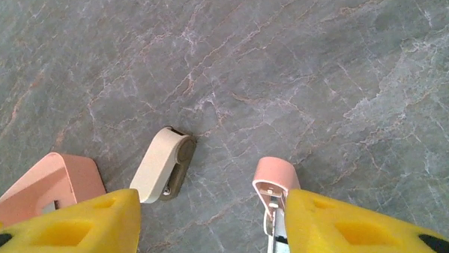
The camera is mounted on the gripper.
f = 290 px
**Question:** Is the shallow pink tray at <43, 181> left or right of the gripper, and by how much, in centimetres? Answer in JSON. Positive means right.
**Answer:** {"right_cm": -19.1}

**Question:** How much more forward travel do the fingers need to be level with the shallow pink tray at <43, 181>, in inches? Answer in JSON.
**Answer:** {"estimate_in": 7.2}

